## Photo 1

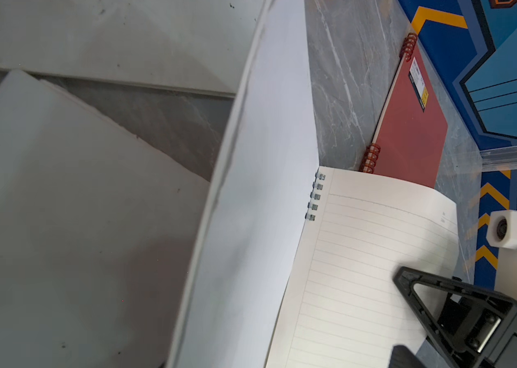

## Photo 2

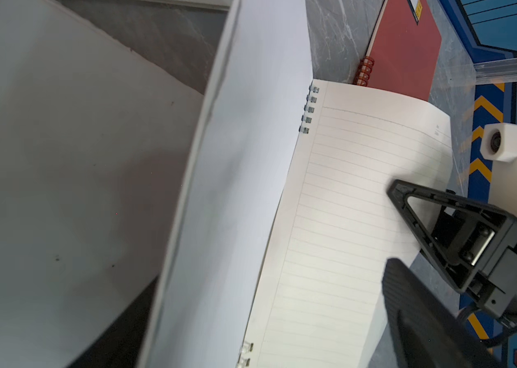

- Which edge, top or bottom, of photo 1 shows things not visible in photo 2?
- Top.
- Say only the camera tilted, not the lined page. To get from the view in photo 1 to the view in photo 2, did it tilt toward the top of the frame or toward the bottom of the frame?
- Toward the bottom of the frame.
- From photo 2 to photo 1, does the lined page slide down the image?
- Yes.
